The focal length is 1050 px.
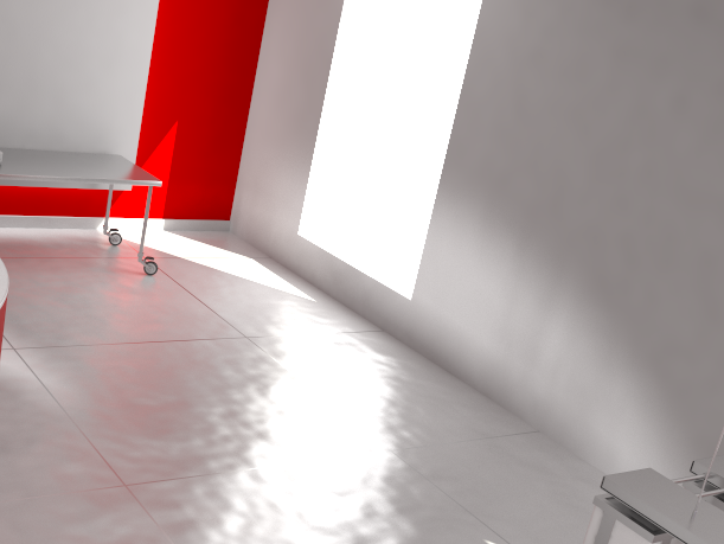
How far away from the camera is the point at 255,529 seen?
4.42 meters

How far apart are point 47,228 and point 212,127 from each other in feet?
5.11

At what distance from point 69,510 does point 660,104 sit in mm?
3500

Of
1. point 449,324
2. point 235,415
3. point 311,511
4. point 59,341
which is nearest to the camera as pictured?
point 311,511

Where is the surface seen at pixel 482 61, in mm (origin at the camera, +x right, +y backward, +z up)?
(729, -6472, 1280)

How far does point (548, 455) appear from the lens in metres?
5.82

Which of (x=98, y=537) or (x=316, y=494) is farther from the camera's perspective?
(x=316, y=494)

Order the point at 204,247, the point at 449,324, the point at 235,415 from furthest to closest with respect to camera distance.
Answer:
the point at 204,247 → the point at 449,324 → the point at 235,415

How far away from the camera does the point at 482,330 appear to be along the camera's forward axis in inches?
255

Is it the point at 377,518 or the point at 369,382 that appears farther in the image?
the point at 369,382

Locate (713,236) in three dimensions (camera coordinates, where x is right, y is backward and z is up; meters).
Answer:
(1.70, -5.24, 0.17)

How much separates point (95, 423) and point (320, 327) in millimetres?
2283

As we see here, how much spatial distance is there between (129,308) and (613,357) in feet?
9.70

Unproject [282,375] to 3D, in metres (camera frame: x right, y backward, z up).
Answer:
(-0.46, -6.10, -0.60)

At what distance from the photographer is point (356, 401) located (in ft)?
19.6

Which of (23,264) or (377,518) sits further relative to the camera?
(23,264)

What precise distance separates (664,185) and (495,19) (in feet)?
5.22

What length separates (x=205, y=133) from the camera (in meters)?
8.41

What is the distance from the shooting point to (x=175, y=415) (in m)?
5.29

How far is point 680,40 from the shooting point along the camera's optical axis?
539cm

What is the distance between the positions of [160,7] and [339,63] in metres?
1.42

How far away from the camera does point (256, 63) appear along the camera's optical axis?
8472mm

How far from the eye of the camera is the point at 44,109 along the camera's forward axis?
724 cm
